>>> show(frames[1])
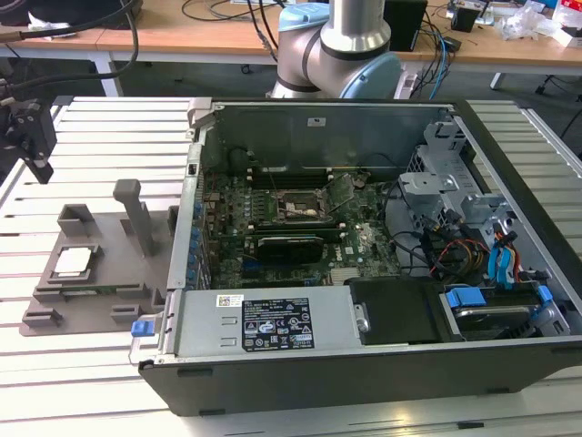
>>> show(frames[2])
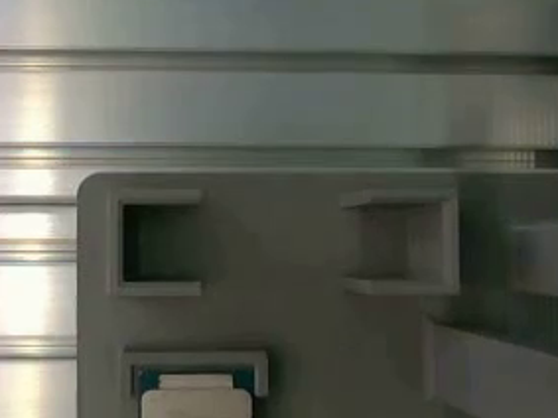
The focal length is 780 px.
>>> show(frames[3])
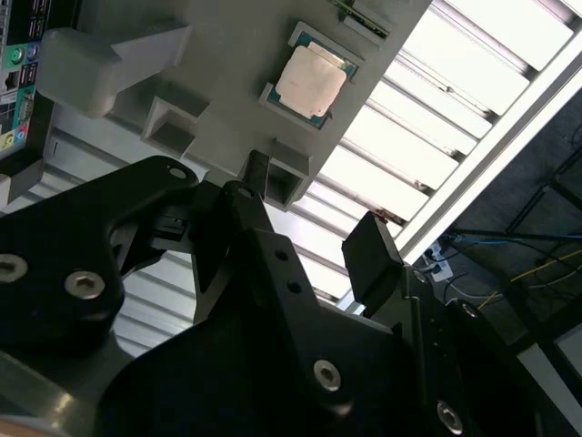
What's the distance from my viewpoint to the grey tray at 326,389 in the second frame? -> Depth: 32.2 cm.
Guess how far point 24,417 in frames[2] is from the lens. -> Maybe 30.6 cm.
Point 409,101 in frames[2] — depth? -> The depth is 33.8 cm.
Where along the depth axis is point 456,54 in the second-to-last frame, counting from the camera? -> I'd estimate 34.3 cm.
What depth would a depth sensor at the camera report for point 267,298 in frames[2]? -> The camera is 31.8 cm from point 267,298 in frames[2].
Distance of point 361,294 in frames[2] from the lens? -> 32.5 cm, roughly.
